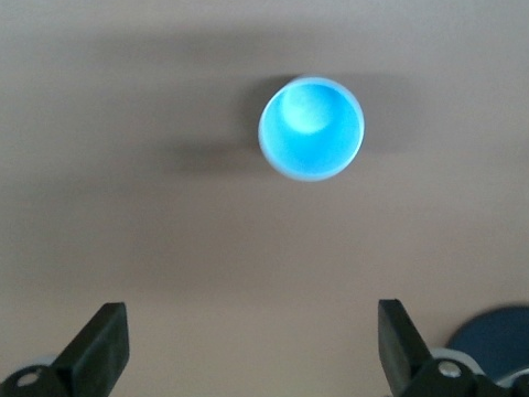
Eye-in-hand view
| fingertip distance (the blue cup at (313, 126)) | 243 mm |
